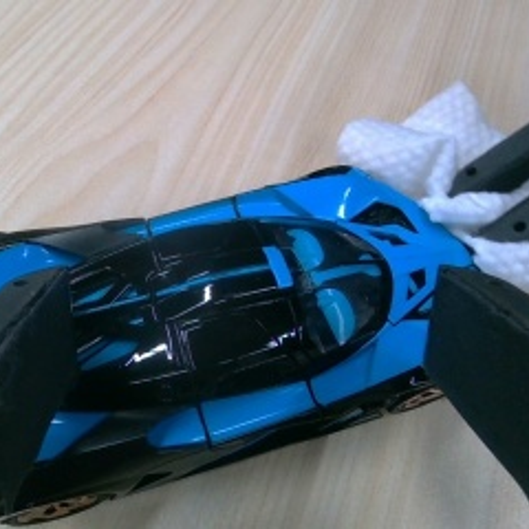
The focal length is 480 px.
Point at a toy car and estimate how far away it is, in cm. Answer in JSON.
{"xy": [252, 298], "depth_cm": 10.5}
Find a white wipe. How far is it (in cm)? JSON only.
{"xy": [413, 153], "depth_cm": 14.4}
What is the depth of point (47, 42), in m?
0.21
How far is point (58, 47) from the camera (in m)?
0.21
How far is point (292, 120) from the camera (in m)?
0.19
